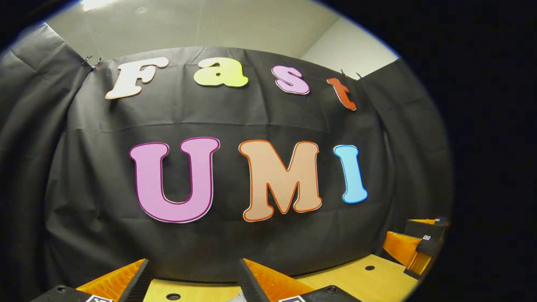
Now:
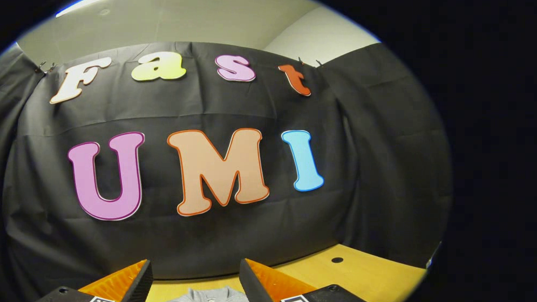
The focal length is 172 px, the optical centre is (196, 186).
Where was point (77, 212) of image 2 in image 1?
[136, 212]
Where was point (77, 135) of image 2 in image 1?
[141, 134]
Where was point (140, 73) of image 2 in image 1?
[202, 77]
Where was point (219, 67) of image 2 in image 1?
[277, 77]
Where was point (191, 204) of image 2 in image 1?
[256, 210]
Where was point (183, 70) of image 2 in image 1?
[245, 78]
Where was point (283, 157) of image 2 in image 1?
[335, 170]
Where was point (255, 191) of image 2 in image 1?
[310, 201]
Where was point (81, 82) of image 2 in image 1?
[139, 80]
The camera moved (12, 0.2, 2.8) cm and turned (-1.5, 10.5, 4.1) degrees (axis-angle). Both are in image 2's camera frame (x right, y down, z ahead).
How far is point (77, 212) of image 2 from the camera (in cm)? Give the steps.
Match in image 1: (136, 212)
Lens distortion: too large to triangulate
Depth ≈ 50.4 cm
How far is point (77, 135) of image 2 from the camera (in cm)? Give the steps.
Match in image 1: (141, 134)
Lens distortion: too large to triangulate
Depth ≈ 51.3 cm
